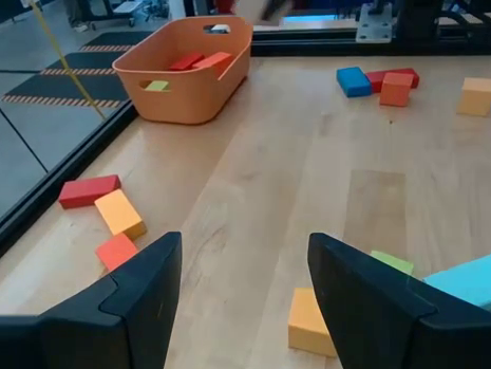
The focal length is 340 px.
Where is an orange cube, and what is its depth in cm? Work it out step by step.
Location: (397, 80)
Edges: (392, 105), (399, 73)
Size in the image = sqrt((399 - 392)^2 + (105 - 73)^2) = 33 px
Real size: about 3.8 cm
Depth = focal length * real size / size in the image = 340 * 3.8 / 33 = 39.2 cm
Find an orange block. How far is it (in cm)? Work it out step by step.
Location: (123, 220)
Edges: (108, 224), (134, 208)
Size in the image = sqrt((134 - 108)^2 + (224 - 208)^2) = 31 px
Real size: about 2.8 cm
Depth = focal length * real size / size in the image = 340 * 2.8 / 31 = 30.7 cm
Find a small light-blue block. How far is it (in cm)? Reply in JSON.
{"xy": [353, 80], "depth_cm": 44.5}
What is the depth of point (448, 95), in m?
0.413
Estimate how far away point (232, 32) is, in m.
0.535
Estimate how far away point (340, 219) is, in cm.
29.6
